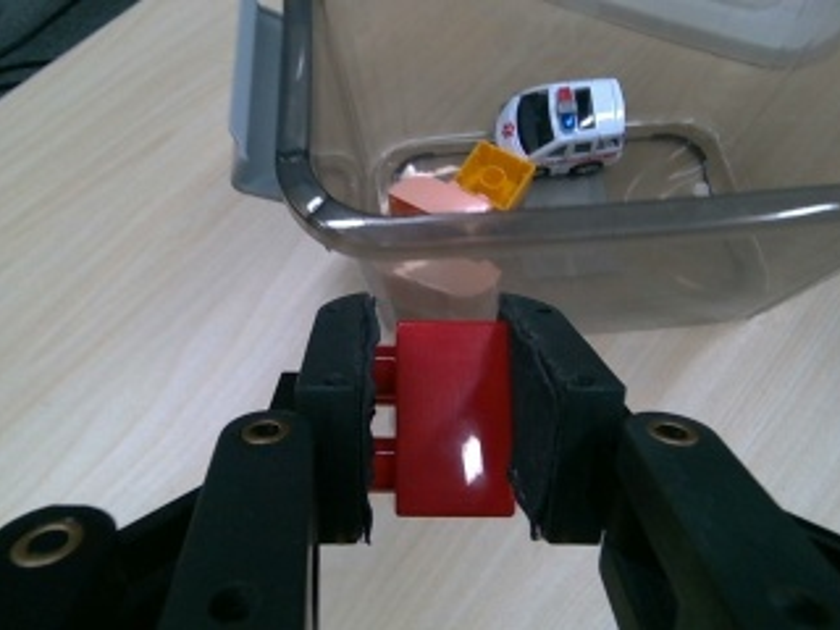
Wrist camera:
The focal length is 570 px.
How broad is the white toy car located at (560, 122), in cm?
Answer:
I'd estimate 6.3 cm.
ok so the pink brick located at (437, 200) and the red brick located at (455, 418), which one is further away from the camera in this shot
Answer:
My answer is the pink brick.
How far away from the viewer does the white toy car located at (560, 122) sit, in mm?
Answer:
Somewhere near 276 mm.
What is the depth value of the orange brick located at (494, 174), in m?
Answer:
Around 0.291 m.
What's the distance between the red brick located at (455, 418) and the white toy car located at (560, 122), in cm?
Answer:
Straight line: 22.5 cm.
